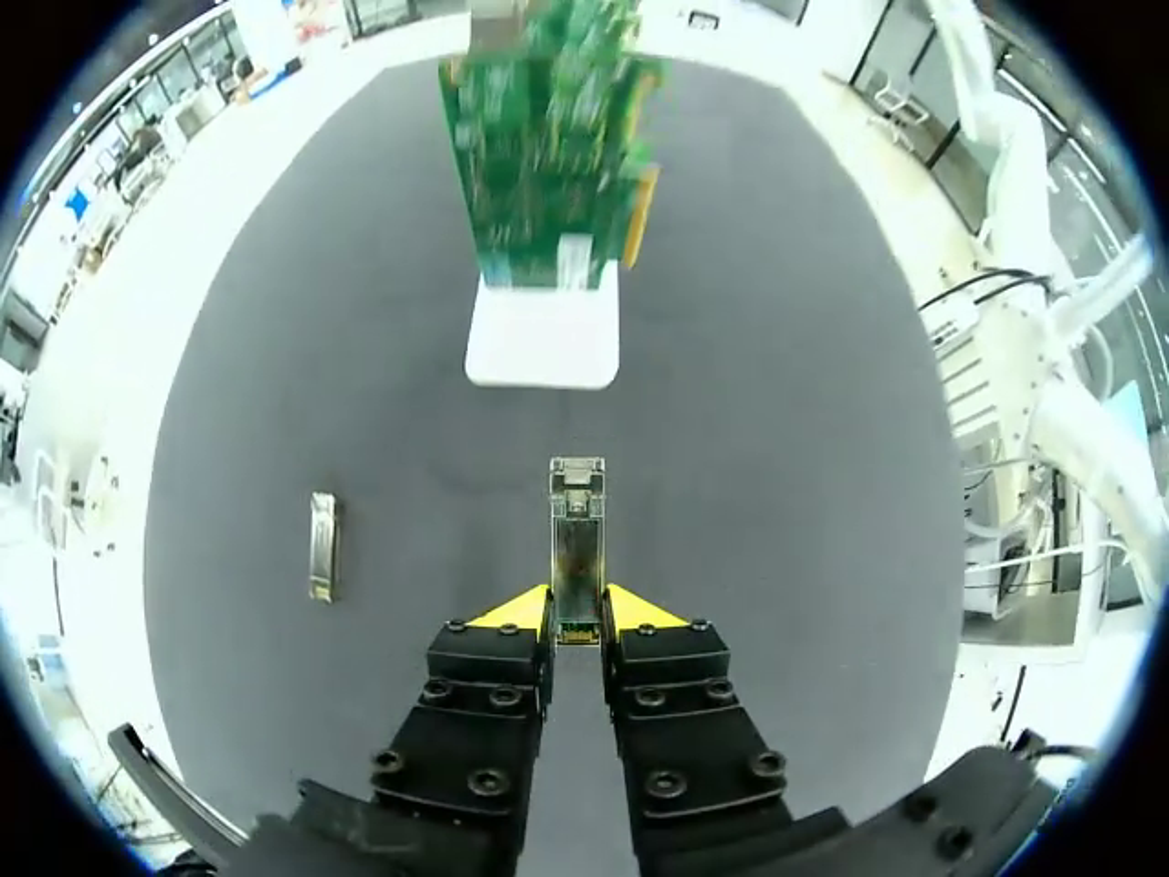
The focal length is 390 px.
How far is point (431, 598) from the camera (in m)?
0.17
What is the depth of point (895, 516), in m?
0.19
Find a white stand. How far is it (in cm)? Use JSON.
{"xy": [534, 337], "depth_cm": 20.0}
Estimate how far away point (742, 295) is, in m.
0.23
